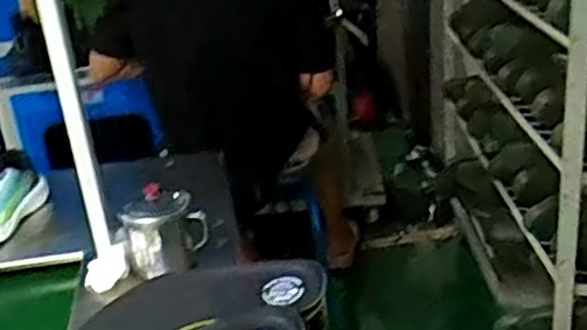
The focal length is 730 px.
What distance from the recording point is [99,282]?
40.12 inches

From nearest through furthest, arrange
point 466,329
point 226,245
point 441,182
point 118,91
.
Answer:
point 226,245 < point 466,329 < point 118,91 < point 441,182

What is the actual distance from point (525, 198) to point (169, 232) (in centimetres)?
100.0

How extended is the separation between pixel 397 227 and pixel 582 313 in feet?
4.060

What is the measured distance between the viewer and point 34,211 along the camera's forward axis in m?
1.235

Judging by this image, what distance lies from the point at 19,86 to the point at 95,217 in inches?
53.77

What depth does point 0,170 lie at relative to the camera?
1.179 meters

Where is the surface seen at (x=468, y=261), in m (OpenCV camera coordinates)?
(0.557, 0.308, 2.343)

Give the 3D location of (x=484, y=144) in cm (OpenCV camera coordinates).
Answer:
(49.6, -5.4, 190.9)

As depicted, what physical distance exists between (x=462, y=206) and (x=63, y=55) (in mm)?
1594

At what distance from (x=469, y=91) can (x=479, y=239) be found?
44.0cm

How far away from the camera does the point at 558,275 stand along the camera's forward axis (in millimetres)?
1430

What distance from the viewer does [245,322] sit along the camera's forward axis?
694 mm

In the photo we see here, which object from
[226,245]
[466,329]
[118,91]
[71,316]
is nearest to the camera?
[71,316]

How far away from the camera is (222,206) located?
4.377 feet

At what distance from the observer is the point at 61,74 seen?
3.030 ft

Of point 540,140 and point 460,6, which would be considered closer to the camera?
point 540,140

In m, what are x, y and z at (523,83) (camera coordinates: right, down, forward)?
(0.517, -0.184, 1.658)

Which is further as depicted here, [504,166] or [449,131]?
[449,131]

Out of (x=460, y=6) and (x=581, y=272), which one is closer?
(x=581, y=272)

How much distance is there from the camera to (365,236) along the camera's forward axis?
2.662m

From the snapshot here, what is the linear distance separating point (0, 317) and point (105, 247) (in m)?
0.189

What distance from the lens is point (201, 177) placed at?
1336mm
